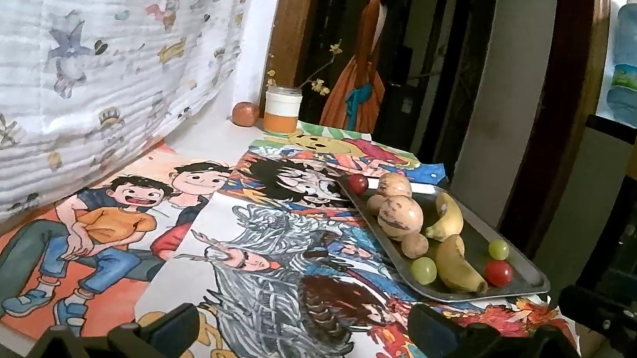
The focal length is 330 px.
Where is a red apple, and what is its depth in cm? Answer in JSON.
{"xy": [245, 113], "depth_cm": 72.7}
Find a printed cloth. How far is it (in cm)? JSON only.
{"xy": [79, 54], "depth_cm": 20.1}
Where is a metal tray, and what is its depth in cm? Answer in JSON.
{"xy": [520, 269], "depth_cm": 33.9}
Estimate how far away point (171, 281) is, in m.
0.220
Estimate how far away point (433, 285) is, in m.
0.292
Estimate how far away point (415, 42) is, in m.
2.277
